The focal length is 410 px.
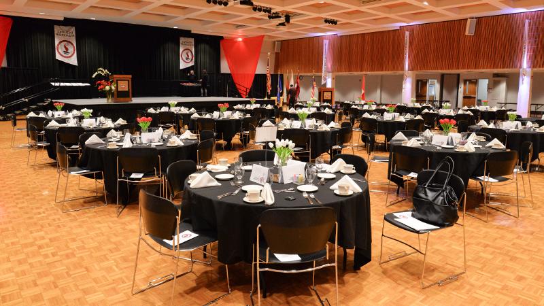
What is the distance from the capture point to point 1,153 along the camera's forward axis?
32.1ft

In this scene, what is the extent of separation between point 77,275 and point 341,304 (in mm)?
2354

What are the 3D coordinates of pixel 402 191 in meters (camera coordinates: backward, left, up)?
(-6.66, -2.10, -0.62)

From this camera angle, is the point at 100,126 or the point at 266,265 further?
the point at 100,126

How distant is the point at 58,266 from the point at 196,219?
60.9 inches

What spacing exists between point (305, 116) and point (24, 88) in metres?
14.6

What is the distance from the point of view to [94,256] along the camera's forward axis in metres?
4.15

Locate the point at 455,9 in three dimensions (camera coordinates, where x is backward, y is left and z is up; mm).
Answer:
(-15797, -7001, 5494)

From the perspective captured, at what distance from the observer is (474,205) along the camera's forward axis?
5949 mm

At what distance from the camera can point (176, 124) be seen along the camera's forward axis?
1193 centimetres

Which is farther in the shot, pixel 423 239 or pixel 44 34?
pixel 44 34

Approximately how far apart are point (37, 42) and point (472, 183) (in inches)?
729

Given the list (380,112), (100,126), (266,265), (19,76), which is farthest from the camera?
(19,76)

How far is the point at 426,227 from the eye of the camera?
3.54 meters

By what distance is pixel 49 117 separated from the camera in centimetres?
962

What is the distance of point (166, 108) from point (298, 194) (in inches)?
406

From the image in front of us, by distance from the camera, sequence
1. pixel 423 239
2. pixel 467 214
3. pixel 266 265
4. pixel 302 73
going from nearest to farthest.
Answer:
1. pixel 266 265
2. pixel 423 239
3. pixel 467 214
4. pixel 302 73

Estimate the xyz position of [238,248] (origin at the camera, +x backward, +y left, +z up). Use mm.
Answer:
(-3236, 263, -748)

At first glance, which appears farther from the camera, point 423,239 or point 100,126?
point 100,126

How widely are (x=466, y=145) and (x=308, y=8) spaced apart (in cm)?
1163

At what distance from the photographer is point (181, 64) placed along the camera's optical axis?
2245cm

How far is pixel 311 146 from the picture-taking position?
791 centimetres

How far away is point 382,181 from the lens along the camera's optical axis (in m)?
7.27
